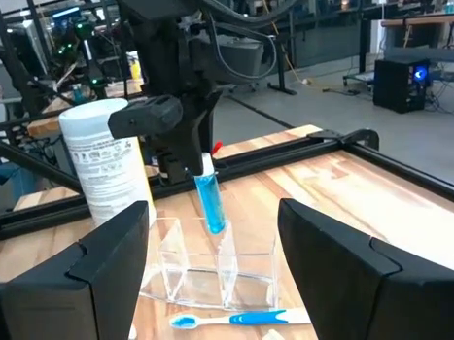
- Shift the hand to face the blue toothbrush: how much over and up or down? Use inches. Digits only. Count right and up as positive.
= +3.8, -8.2
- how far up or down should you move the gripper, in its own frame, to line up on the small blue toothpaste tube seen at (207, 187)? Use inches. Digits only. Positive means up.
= -3.5
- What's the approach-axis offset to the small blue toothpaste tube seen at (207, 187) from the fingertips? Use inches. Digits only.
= 8.3
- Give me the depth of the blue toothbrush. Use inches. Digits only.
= 12.8
